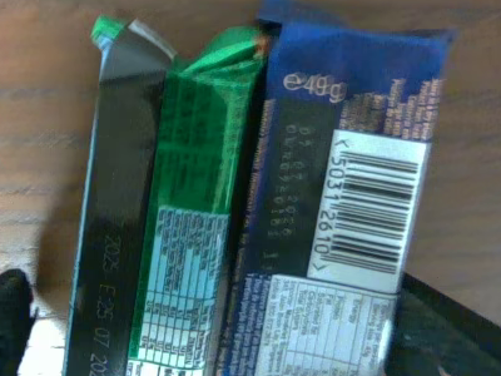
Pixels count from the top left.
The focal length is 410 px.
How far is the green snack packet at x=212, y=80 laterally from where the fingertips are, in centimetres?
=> right 0.3 centimetres
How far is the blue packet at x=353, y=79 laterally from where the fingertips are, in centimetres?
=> right 2.6 centimetres
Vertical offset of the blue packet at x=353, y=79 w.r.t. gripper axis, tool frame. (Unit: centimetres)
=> up 5.4 centimetres
